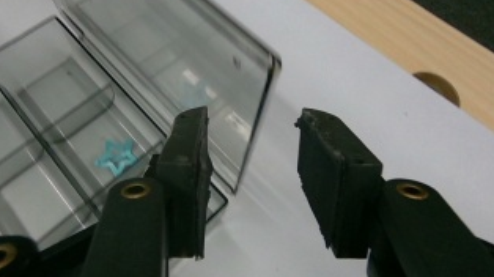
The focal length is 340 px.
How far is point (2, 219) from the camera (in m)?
0.225
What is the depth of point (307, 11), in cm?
31.0
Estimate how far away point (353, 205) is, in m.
0.074
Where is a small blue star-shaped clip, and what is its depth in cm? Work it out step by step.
Position in the image: (118, 158)
Opposite edges: (110, 168), (128, 138)
Size in the image = sqrt((128 - 110)^2 + (168 - 138)^2) = 35 px
True size ≈ 2.5 cm
Depth = focal length * true size / size in the image = 340 * 2.5 / 35 = 24.3 cm
